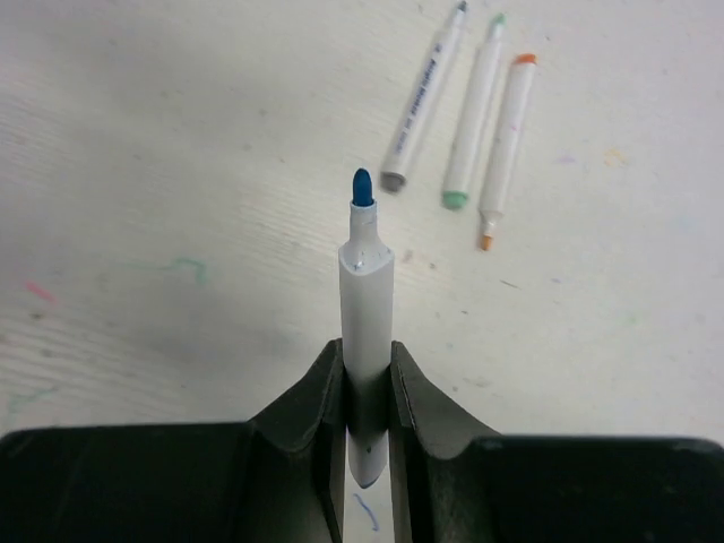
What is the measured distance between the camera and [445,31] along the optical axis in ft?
0.787

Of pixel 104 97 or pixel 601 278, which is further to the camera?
pixel 601 278

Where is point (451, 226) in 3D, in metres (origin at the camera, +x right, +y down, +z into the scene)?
(0.044, -0.028, 0.241)

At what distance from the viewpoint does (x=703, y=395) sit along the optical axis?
0.965ft

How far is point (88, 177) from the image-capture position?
0.191 meters

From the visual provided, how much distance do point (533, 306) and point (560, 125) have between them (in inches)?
4.30

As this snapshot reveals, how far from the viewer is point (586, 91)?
269mm

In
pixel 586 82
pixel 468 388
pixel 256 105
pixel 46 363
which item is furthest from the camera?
pixel 586 82

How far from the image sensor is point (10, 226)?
182 millimetres

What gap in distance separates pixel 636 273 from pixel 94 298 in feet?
0.986

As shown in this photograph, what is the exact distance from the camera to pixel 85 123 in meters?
0.191

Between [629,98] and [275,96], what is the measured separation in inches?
8.71

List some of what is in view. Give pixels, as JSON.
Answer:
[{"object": "pale marker barrel", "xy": [367, 301]}]

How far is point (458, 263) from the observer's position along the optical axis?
24.2 centimetres

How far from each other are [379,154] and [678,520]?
215mm

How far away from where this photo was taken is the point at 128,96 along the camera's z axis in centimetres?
19.6

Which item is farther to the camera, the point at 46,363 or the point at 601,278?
the point at 601,278

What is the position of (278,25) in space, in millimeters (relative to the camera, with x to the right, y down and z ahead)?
(-45, -124, 215)
